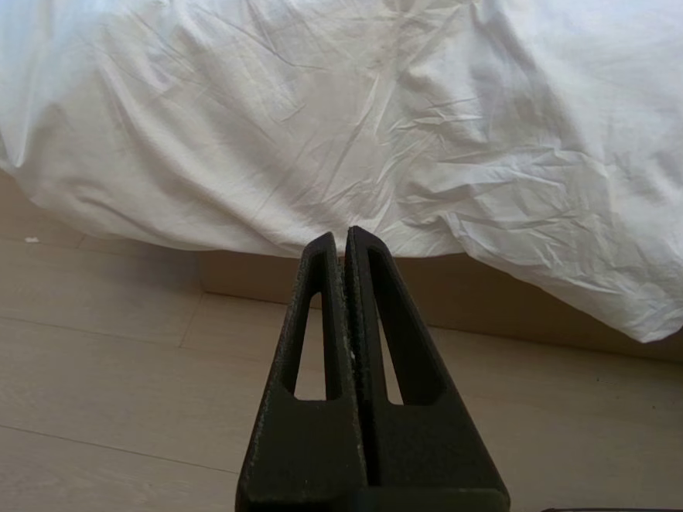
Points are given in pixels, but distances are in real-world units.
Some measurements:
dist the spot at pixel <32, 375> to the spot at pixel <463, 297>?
29.6 inches
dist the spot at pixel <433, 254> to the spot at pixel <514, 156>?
6.8 inches
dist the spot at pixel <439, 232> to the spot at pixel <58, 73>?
18.7 inches
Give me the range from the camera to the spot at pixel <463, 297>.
34.8 inches
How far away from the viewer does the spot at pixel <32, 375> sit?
32.5 inches
